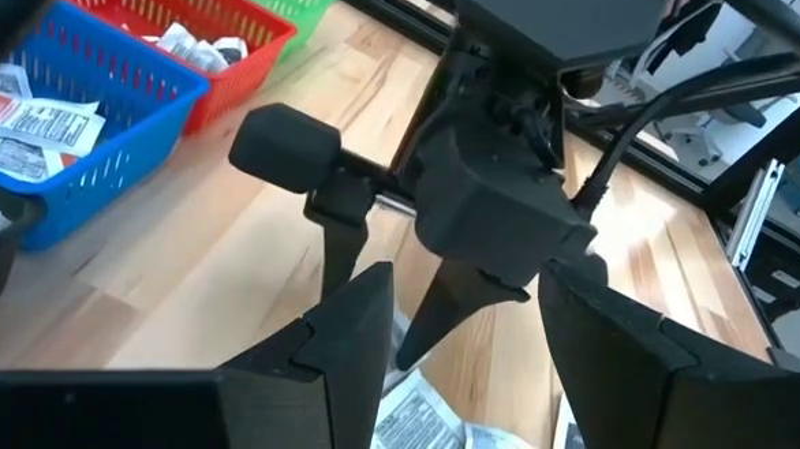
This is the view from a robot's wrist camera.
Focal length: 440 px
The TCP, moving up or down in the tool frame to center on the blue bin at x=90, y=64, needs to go 4.7 centimetres up.
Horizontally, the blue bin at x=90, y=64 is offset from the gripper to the left.
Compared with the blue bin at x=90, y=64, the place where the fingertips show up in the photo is lower.
